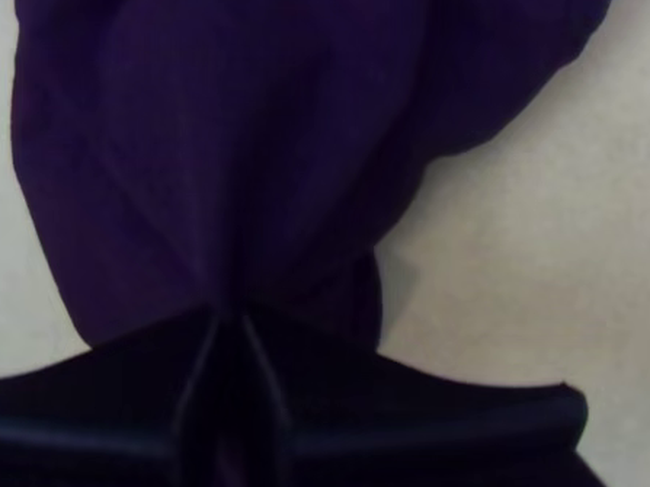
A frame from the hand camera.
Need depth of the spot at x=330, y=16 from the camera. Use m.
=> About 0.119 m from the camera.
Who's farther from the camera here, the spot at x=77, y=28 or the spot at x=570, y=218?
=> Probably the spot at x=570, y=218.
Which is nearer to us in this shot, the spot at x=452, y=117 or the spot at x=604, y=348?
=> The spot at x=452, y=117 is closer to the camera.
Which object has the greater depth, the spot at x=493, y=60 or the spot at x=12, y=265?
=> The spot at x=12, y=265, it's more distant.
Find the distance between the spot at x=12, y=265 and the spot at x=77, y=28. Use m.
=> roughly 0.112 m
